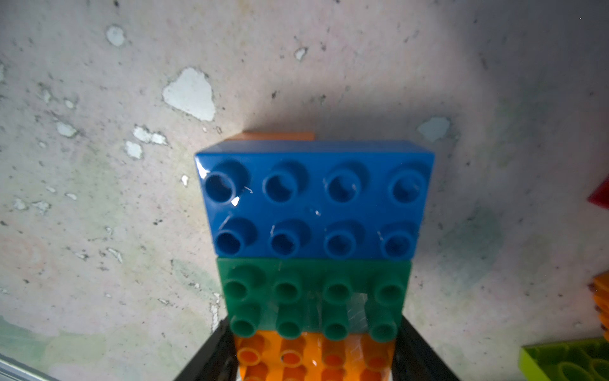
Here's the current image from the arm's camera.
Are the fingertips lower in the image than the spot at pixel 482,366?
No.
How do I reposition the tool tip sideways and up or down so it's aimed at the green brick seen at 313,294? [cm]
To face the green brick seen at 313,294 head-on, the hand should translate 0.1 centimetres to the right and 3.0 centimetres up.
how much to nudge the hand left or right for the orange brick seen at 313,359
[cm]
Measured left/right from the fingertips, the orange brick seen at 313,359 sits 0.2 centimetres to the right.
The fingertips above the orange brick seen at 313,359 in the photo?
Yes.
